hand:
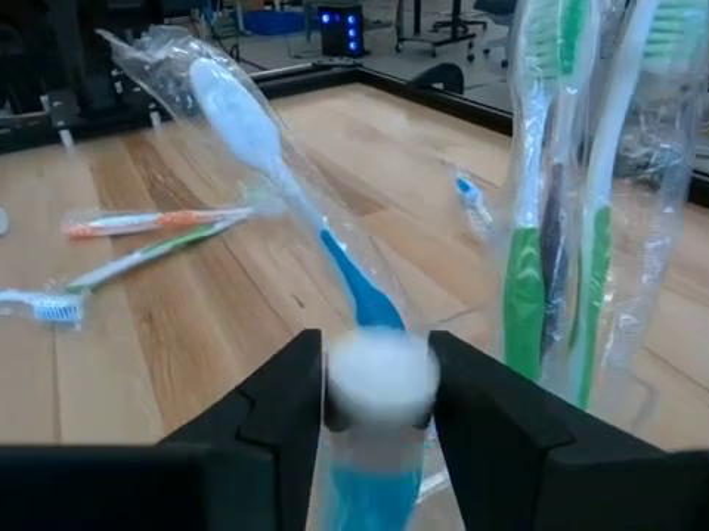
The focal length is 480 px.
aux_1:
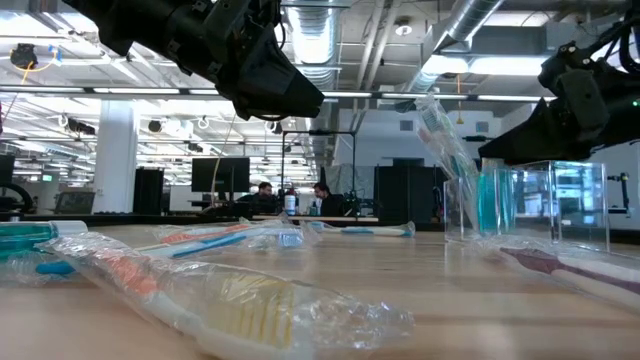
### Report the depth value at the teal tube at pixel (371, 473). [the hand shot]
9.5 centimeters.

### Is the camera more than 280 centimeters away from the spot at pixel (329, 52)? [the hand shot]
Yes.

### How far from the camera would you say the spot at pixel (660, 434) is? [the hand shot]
20.7 centimeters.

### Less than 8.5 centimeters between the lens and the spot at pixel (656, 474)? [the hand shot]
Yes.

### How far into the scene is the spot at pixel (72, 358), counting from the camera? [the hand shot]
25.5 centimeters.

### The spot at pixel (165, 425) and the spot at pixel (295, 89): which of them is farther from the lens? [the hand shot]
The spot at pixel (295, 89).

